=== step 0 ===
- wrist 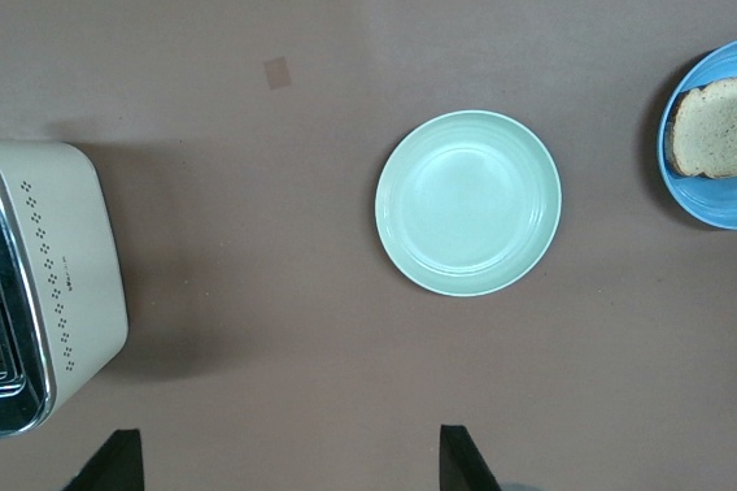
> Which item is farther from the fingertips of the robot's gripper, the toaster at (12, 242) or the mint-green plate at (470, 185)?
mint-green plate
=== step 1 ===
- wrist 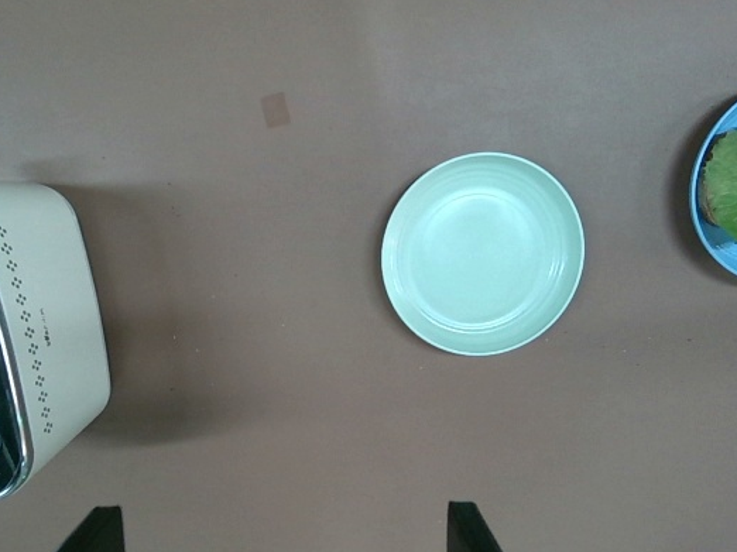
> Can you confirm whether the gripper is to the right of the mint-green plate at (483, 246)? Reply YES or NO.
NO
